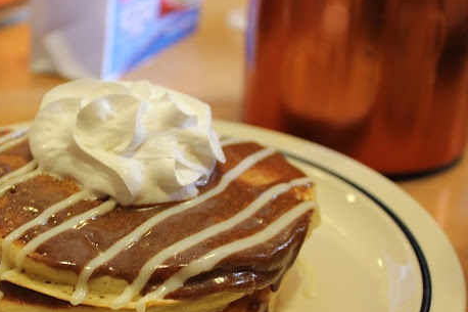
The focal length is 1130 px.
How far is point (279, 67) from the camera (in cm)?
51.1
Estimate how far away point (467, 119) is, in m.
0.511
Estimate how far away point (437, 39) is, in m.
0.476
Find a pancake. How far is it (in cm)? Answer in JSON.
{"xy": [100, 255], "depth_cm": 35.8}
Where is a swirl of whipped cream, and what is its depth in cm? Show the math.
Location: (126, 140)
Endpoints: (32, 124), (224, 157)
Apparent size = √((224 − 32)² + (157 − 124)²) = 195 px
True size ≈ 6.8 cm
Distance from the camera = focal length × true size / apparent size = 1130 × 6.8 / 195 = 39.4 cm
